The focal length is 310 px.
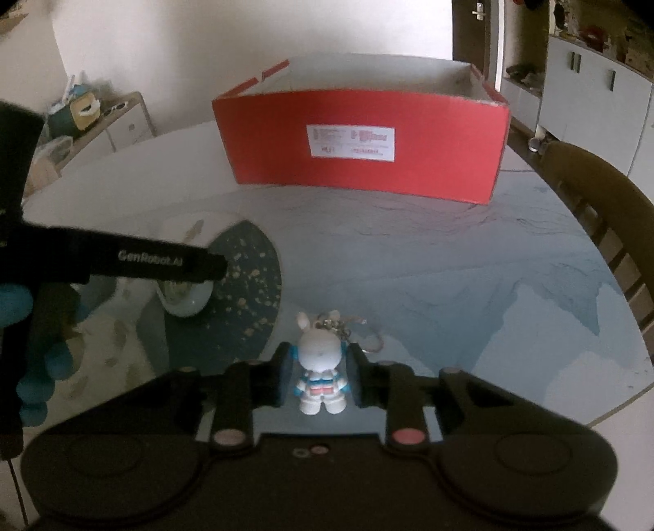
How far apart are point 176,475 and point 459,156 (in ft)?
0.892

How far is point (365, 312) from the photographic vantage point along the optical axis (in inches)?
7.82

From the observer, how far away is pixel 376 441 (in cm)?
6.0

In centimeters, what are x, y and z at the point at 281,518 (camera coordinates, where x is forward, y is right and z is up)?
(3.9, -0.7, -4.0)

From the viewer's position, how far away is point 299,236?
255 mm

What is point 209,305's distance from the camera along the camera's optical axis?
0.218 m

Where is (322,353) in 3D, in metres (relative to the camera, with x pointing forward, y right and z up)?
(0.146, 0.001, -0.037)

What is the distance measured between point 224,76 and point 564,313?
1222 millimetres

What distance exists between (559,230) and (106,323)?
1.401 ft

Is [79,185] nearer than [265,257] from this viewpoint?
No

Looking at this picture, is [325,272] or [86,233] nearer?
[86,233]

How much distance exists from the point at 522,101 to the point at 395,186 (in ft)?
8.462

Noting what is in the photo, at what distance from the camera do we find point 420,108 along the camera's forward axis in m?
0.202

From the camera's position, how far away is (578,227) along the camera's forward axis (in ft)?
0.740

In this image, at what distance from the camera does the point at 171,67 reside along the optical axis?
0.858 m

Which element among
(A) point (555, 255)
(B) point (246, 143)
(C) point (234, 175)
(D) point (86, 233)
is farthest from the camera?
(C) point (234, 175)

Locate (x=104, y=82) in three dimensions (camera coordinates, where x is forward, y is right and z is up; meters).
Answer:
(0.823, -0.907, 0.819)

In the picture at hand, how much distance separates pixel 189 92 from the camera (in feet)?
3.128

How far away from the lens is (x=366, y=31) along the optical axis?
0.820 m

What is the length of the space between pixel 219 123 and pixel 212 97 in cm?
96.8

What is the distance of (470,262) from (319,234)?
12.5 cm

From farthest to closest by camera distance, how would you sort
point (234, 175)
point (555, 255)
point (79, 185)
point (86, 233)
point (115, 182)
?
1. point (79, 185)
2. point (115, 182)
3. point (234, 175)
4. point (555, 255)
5. point (86, 233)

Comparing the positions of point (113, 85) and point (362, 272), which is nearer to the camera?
point (362, 272)
